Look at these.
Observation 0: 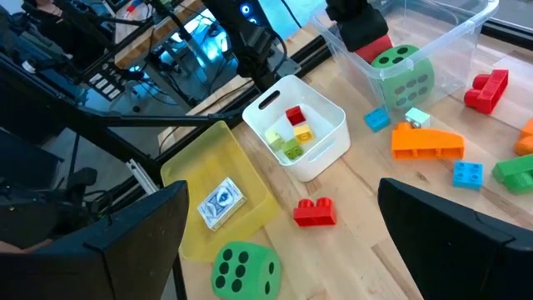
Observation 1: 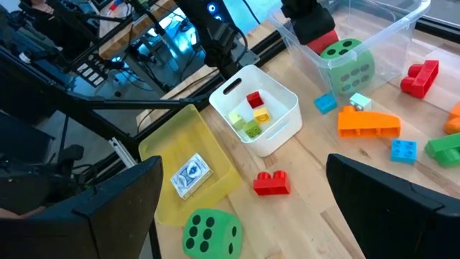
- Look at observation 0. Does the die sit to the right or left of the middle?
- right
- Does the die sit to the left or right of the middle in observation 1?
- right
